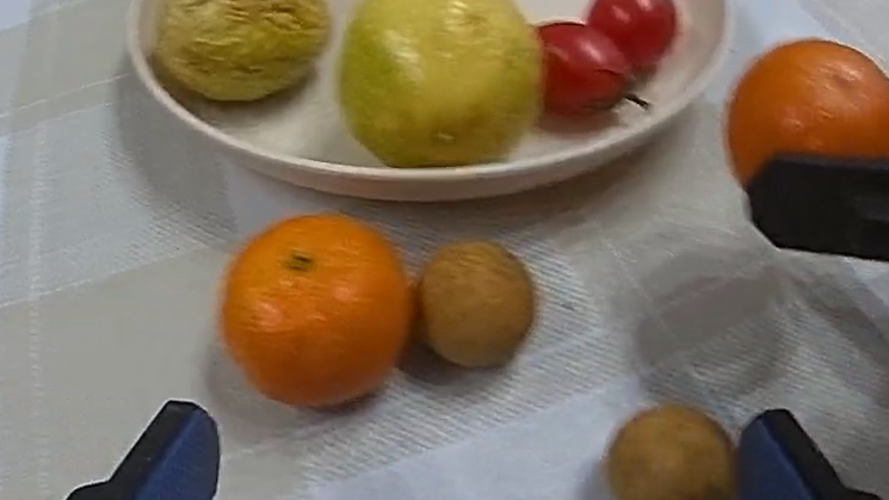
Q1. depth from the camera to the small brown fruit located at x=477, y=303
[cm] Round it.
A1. 18 cm

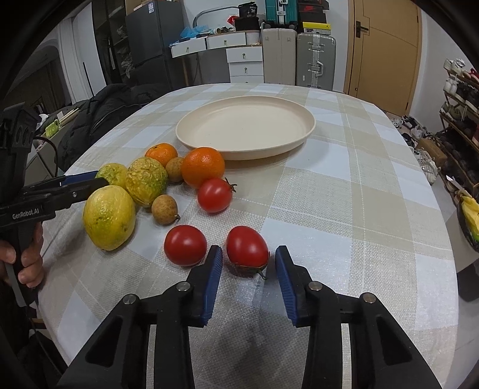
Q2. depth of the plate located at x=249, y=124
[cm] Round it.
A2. 29 cm

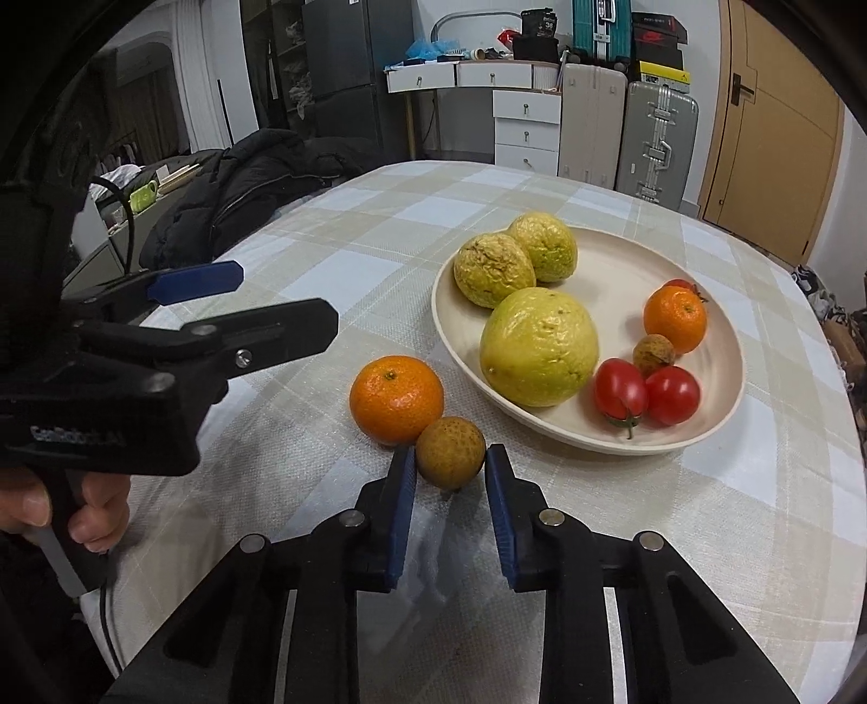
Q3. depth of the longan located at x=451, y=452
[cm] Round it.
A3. 13 cm

